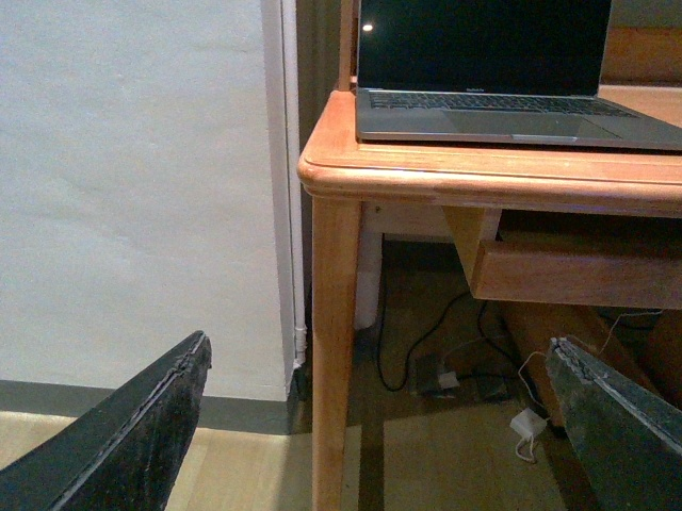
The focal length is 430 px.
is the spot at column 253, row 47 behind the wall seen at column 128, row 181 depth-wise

no

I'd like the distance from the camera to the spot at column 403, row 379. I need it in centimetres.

around 110.2 cm

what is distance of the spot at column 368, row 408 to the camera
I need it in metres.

around 1.022 m

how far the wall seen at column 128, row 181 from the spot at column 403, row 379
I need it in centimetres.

around 79.1 cm

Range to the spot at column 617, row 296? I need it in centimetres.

around 33.6 cm

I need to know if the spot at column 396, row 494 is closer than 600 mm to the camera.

no

